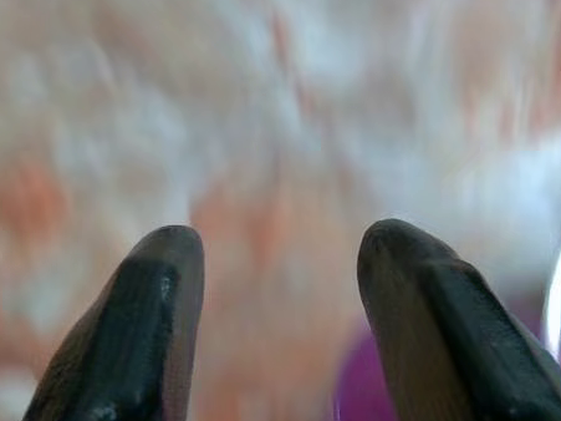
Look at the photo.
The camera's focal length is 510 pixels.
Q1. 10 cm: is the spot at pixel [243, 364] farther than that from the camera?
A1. yes

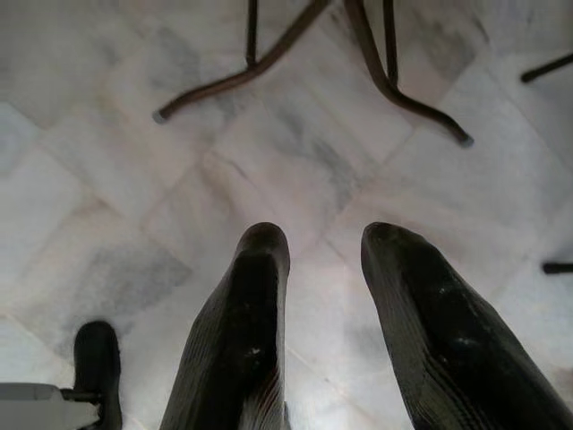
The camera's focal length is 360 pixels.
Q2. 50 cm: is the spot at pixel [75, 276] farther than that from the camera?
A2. yes

